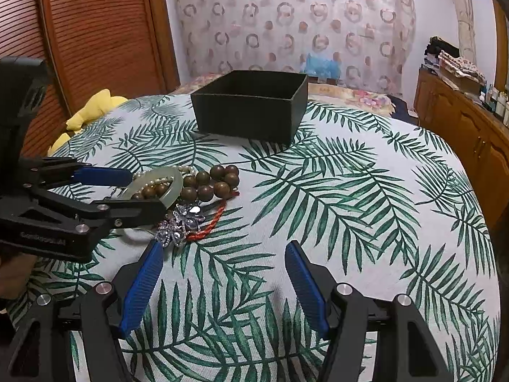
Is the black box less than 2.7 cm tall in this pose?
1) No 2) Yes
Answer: 1) No
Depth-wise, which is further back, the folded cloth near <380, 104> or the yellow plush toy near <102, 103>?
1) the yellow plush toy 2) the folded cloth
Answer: 2) the folded cloth
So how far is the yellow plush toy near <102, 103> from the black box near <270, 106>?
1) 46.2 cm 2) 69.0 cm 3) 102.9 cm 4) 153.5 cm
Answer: 2) 69.0 cm
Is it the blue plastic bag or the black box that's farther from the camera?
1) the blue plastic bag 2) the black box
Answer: 1) the blue plastic bag
